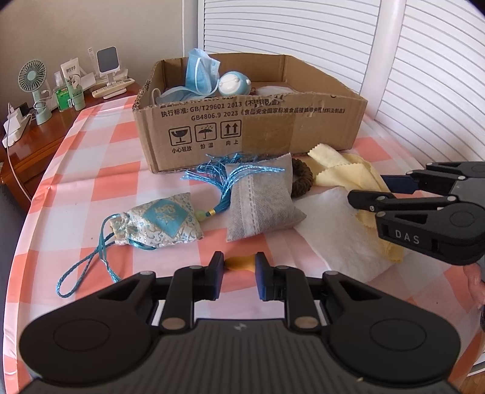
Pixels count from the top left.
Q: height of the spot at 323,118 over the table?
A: 5.1 cm
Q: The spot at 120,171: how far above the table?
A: 0.0 cm
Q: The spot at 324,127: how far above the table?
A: 3.9 cm
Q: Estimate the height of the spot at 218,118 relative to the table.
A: 5.7 cm
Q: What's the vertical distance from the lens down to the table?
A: 15.5 cm
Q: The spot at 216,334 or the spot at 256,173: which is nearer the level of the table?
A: the spot at 256,173
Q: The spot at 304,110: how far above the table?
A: 6.0 cm
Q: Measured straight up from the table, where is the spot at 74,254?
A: 0.0 cm
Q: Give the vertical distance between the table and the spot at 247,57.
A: 5.8 cm
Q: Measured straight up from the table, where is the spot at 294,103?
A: 6.9 cm
